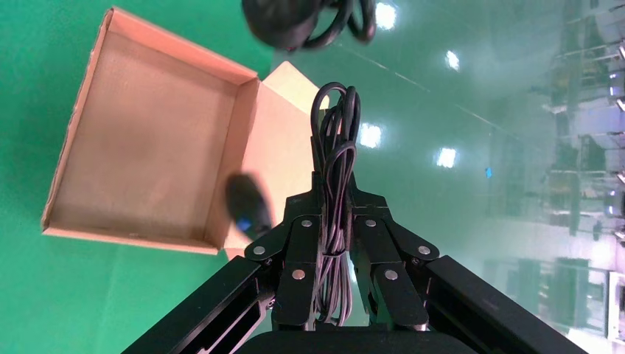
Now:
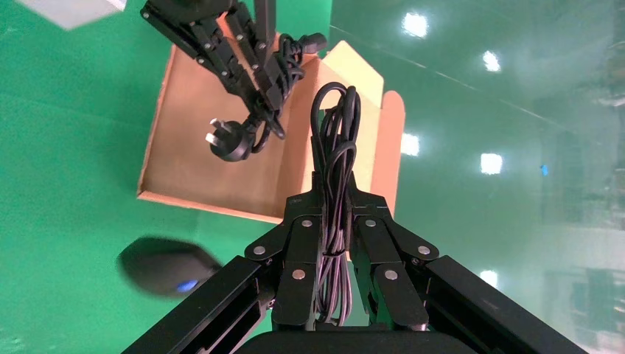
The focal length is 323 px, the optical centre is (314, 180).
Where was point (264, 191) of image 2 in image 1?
[194, 213]
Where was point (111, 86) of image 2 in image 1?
[14, 104]
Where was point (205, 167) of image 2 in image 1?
[129, 193]
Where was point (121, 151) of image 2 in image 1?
[27, 177]
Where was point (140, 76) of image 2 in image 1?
[52, 93]
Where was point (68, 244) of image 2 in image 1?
out of view
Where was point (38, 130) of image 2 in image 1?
out of view
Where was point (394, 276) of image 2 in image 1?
on the gripper
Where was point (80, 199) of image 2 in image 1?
out of view
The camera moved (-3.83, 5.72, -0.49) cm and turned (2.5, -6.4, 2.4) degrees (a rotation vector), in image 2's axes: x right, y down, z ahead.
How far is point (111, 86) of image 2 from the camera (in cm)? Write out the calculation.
In image 1: (14, 104)
Lens distortion: small
With the camera's turn undone = (14, 104) rotated by (-2.5, 6.4, -2.4) degrees = (75, 135)
Shift in y = 135 - 86 = 49 px
Pixels from centre = 135 - 180 = -45 px
Depth = (focal length × move down - pixels from centre × move ahead) / shift = (323 × 5.72 - (-45) × (-0.49)) / 49 = (1847.56 - 22.05) / 49 = 1825.51 / 49 = 37.3 cm
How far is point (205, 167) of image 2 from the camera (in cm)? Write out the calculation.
In image 1: (129, 193)
Lens distortion: small
With the camera's turn undone = (129, 193) rotated by (-2.5, 6.4, -2.4) degrees = (175, 213)
Shift in y = 213 - 167 = 46 px
Pixels from centre = 213 - 180 = 33 px
Depth = (focal length × move down - pixels from centre × move ahead) / shift = (323 × 5.72 - 33 × (-0.49)) / 46 = (1847.56 - (-16.17)) / 46 = 1863.73 / 46 = 40.5 cm
